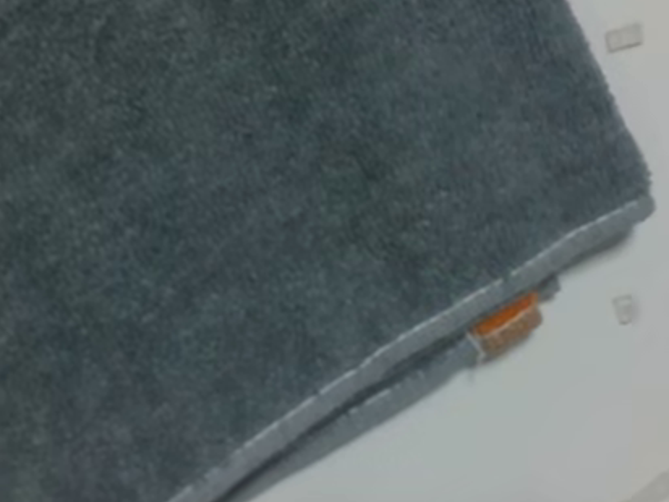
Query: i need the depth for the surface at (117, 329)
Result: 21.8 cm
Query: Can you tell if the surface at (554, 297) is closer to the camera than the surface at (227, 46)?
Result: no
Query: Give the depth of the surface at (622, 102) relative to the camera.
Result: 24.2 cm
